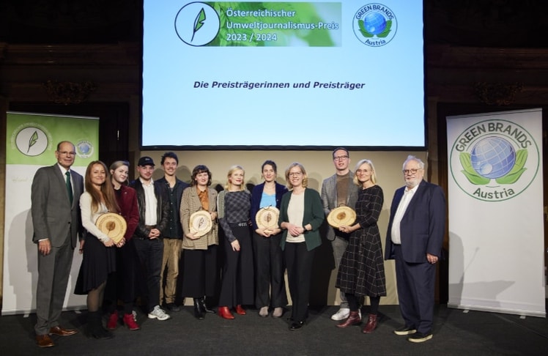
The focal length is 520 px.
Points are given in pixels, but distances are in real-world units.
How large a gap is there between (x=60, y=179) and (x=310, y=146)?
8.29 feet

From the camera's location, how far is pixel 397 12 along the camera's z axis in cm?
554

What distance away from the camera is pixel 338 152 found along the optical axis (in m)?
4.77

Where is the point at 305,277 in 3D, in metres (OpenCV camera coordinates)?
(0.27, 0.84, 4.36)

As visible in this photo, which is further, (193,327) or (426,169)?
(426,169)

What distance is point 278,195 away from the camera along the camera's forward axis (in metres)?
4.77

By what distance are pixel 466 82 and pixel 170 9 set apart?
3427mm

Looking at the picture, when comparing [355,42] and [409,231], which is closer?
[409,231]

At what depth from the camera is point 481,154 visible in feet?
17.0

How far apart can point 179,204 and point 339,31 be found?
8.14ft

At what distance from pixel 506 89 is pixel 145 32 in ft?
13.4

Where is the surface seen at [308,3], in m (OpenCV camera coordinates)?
(0.37, -1.86, 5.50)

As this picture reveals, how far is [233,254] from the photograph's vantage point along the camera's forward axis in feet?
15.7

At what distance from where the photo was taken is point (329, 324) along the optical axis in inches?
180

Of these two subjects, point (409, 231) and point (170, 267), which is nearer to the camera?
point (409, 231)

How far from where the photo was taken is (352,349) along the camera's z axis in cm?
376

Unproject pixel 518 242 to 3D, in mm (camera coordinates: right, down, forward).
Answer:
(2358, 626, 4984)

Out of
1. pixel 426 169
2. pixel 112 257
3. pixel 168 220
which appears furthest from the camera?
pixel 426 169

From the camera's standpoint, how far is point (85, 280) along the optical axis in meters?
3.85

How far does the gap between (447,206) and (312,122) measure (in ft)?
5.78

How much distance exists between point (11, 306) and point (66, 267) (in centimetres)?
137

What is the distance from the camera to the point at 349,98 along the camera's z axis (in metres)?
5.46

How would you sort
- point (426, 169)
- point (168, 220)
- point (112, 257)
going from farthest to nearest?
point (426, 169)
point (168, 220)
point (112, 257)
